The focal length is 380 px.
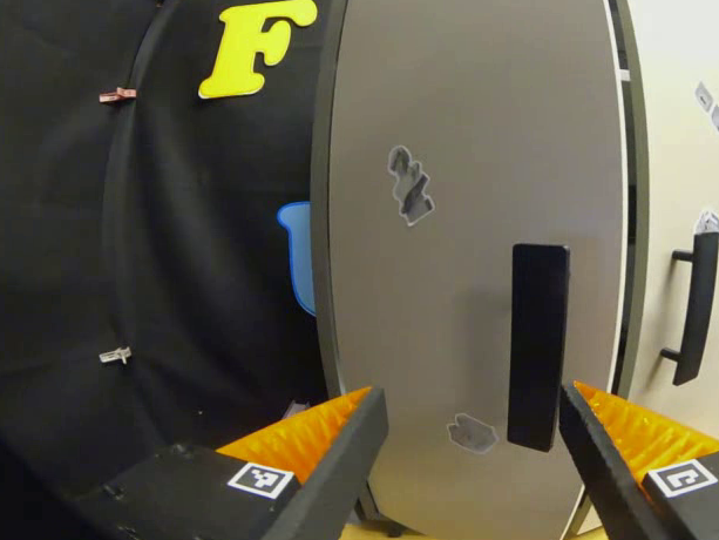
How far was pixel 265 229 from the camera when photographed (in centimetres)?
89.5

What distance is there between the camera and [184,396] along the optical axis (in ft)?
2.951

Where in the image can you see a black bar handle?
[537,345]

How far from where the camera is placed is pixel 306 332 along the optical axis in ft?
3.091

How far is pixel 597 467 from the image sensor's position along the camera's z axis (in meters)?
0.085

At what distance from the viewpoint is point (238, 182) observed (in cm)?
86.8

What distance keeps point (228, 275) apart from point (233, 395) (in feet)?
1.187

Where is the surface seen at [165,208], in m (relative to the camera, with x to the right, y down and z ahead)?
(-0.495, -0.144, 0.842)

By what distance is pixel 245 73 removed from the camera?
822 mm

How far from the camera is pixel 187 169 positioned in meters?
0.840

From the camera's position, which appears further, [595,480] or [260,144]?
[260,144]

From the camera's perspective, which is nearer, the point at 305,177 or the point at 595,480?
the point at 595,480

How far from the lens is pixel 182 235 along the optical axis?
33.89 inches

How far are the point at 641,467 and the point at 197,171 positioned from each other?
0.971 meters

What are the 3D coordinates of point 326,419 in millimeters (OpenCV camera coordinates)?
(-16, 65, 135)

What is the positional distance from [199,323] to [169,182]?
1.278ft

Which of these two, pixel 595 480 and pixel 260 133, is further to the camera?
pixel 260 133

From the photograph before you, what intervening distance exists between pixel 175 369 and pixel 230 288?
0.308m
